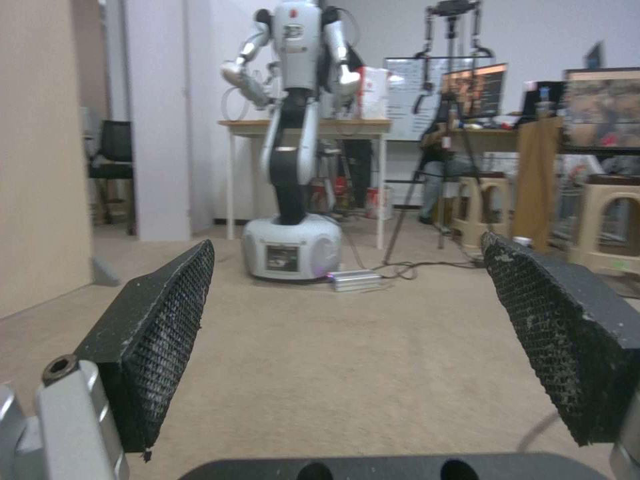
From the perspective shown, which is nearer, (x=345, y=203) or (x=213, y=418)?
(x=213, y=418)

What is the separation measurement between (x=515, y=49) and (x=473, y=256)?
105.42 inches

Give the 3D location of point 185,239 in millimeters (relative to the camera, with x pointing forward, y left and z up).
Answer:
(2239, 939, 3)

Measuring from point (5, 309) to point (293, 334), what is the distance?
0.958 metres

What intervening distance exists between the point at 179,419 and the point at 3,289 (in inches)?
33.12

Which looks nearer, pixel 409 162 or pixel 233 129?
pixel 233 129

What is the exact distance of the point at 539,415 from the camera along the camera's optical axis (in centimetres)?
72.5

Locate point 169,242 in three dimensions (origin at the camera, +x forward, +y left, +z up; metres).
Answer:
(2.208, 1.037, -0.011)

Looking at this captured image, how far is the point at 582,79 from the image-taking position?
185.3 centimetres

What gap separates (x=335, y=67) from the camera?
174.1 centimetres

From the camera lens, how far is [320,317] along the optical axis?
47.39 inches

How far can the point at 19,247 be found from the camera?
1116 millimetres

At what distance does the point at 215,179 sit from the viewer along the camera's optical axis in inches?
106.42

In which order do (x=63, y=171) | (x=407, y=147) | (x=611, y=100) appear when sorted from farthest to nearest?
(x=407, y=147)
(x=611, y=100)
(x=63, y=171)

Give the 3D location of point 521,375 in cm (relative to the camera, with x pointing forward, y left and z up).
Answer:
(86.2, -53.8, -27.2)

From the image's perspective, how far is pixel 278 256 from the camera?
4.834 feet

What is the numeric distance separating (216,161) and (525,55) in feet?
11.328

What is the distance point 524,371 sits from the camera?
34.77 inches

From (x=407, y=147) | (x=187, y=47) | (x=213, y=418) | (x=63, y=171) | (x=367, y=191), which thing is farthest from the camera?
(x=407, y=147)

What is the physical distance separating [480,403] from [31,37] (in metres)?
1.727

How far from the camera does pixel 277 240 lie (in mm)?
1465

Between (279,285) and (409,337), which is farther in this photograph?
(279,285)

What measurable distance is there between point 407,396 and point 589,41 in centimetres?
418.9
